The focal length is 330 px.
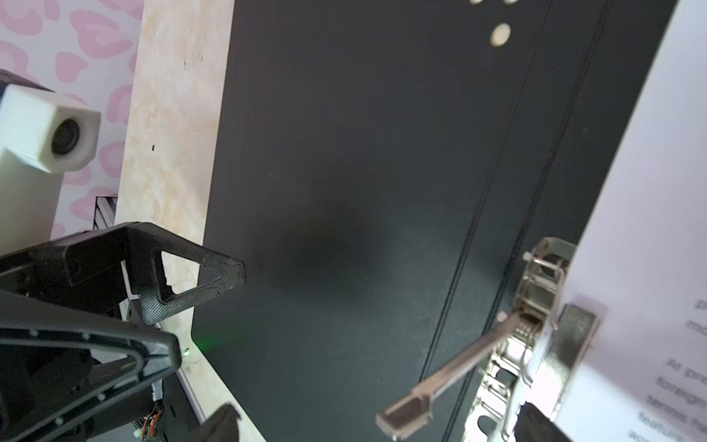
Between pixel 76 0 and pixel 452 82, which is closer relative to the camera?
pixel 452 82

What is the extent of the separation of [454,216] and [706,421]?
0.098m

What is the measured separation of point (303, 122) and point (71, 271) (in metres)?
0.148

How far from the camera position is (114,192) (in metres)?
0.561

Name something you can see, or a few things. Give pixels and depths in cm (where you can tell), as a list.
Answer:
- folder [364,193]: 17.8 cm
- lever [446,376]

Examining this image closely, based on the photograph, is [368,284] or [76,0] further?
[76,0]

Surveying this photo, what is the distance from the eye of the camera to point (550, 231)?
0.117 meters

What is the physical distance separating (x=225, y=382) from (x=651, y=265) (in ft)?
0.970

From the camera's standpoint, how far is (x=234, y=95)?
0.268 m

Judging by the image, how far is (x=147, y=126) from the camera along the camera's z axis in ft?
1.318

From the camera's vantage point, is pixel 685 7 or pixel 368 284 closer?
pixel 685 7

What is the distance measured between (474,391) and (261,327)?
162 mm

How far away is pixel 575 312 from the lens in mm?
109

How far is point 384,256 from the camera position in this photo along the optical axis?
0.169m

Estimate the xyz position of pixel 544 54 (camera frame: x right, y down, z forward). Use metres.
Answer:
(0.071, -0.057, 0.120)

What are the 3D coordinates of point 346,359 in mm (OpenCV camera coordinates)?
(-3, 75, 187)

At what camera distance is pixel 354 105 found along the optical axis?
0.601 feet

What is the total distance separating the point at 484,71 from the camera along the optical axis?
13.5 cm
